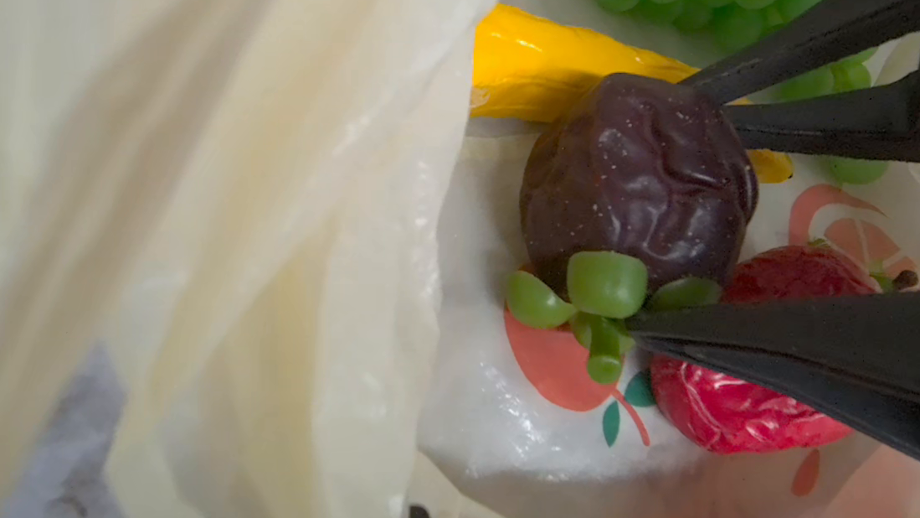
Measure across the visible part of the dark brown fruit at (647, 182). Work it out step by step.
True size ≈ 5.6 cm
Opposite edges: (522, 184), (756, 182)
Apparent size = √((756 − 522)² + (184 − 182)²) = 234 px
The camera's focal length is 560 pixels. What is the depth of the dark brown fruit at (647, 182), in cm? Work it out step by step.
Depth = focal length × true size / apparent size = 560 × 5.6 / 234 = 13.4 cm
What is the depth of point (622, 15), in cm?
21.5
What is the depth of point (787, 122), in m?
0.153
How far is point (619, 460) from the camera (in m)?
0.153
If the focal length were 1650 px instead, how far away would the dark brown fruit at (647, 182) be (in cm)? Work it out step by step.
Depth = focal length × true size / apparent size = 1650 × 5.6 / 234 = 39.5 cm
